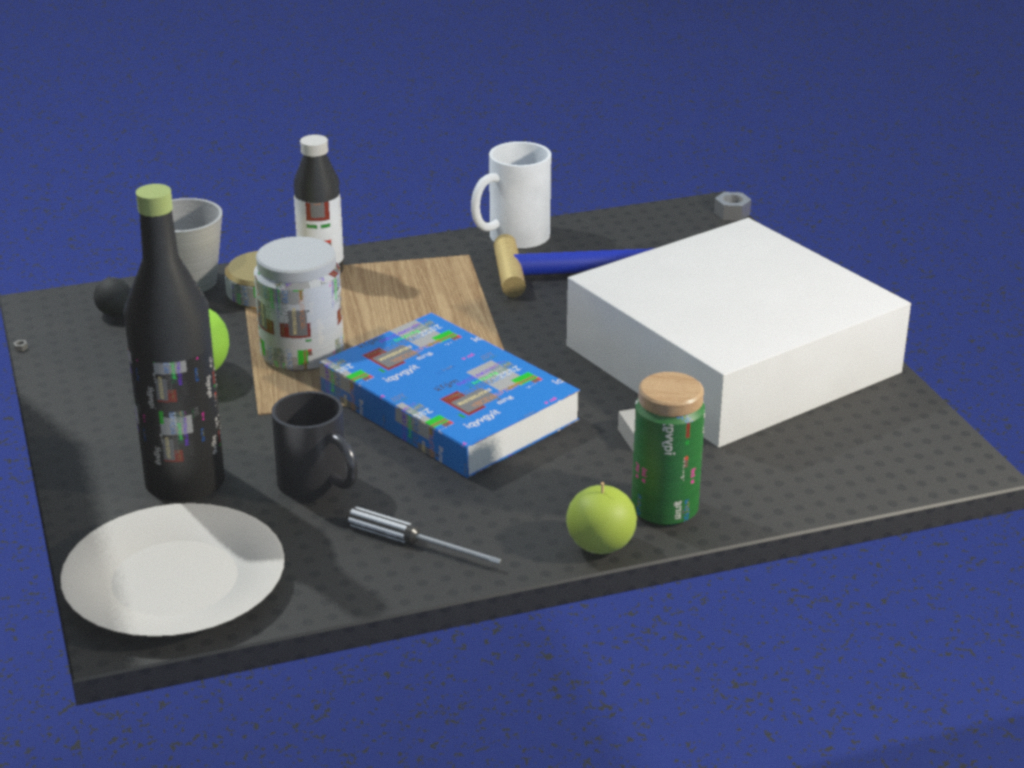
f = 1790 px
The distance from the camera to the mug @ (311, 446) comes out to 1.65 meters.
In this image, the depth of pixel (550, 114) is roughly 4.35 meters.
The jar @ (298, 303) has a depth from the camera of 1.83 meters.
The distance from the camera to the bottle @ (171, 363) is 1.60 meters.
